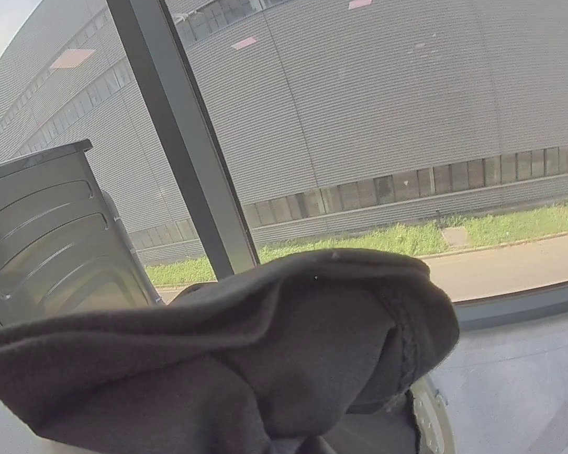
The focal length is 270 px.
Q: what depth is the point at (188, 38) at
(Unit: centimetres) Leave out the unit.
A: 56.1
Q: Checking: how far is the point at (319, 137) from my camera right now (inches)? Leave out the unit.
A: 24.9
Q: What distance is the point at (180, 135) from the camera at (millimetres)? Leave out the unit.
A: 572
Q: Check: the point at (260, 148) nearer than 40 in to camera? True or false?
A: true
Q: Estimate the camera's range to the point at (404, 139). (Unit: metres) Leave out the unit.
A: 0.600
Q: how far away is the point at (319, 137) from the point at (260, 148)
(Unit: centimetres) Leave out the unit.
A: 14.8
